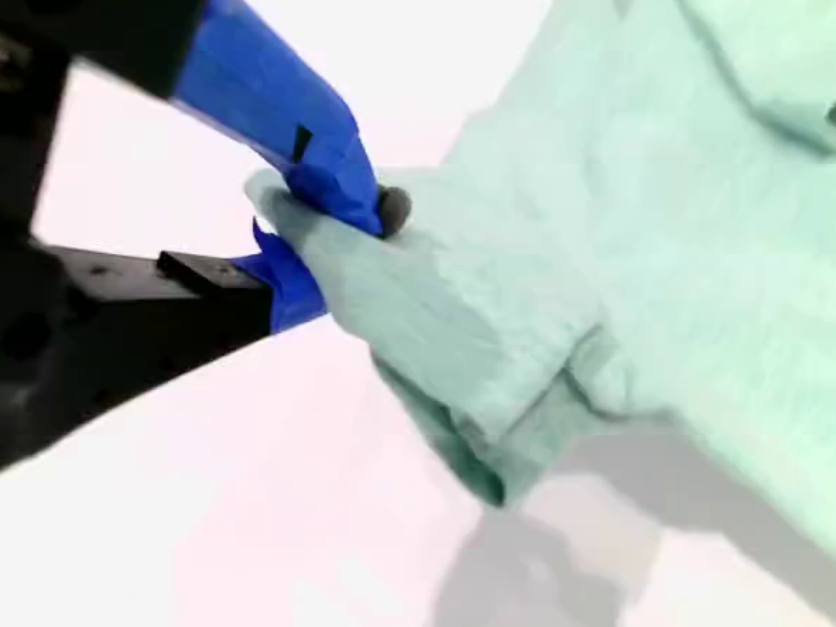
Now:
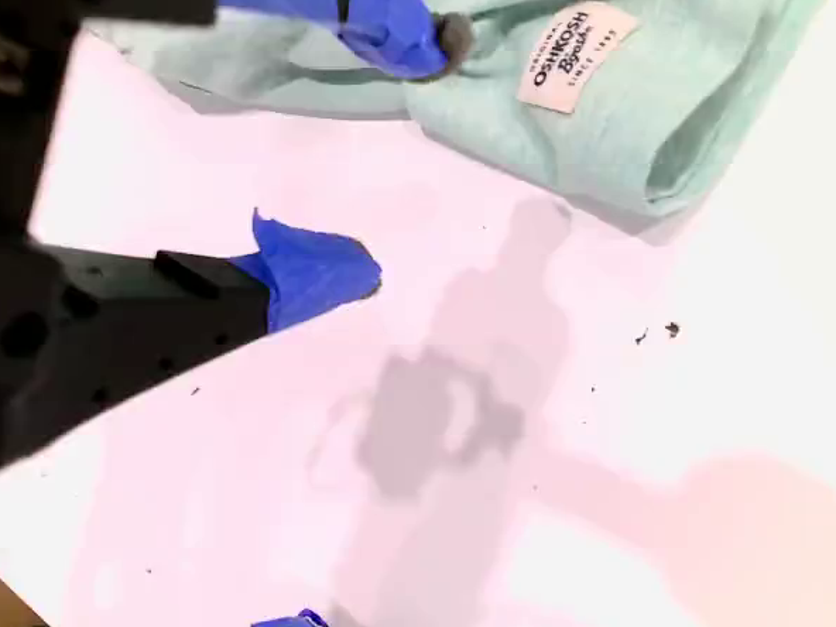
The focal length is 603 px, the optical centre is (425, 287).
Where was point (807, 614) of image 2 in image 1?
out of view
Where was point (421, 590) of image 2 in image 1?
out of view
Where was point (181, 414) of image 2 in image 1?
out of view
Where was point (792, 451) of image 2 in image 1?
out of view
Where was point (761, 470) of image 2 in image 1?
out of view
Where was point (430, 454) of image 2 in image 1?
out of view
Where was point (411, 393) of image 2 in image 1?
out of view
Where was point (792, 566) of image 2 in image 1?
out of view
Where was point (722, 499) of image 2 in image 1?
out of view
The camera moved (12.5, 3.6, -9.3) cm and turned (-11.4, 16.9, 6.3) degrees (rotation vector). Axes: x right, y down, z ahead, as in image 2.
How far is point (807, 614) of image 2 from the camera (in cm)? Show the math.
In image 1: out of view, so can't triangulate
Depth by eye ≈ 13.9 cm
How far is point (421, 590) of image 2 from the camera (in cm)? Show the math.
In image 1: out of view, so can't triangulate
Depth by eye ≈ 18.2 cm
